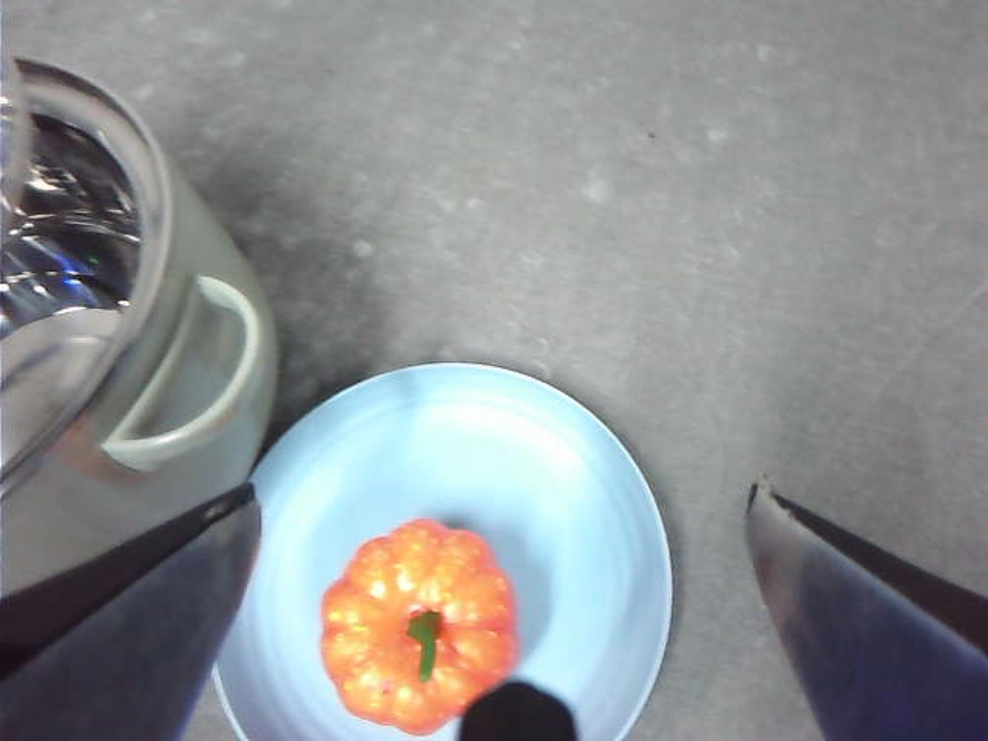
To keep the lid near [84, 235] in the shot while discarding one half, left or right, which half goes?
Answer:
right
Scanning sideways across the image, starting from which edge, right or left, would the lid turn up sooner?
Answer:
left
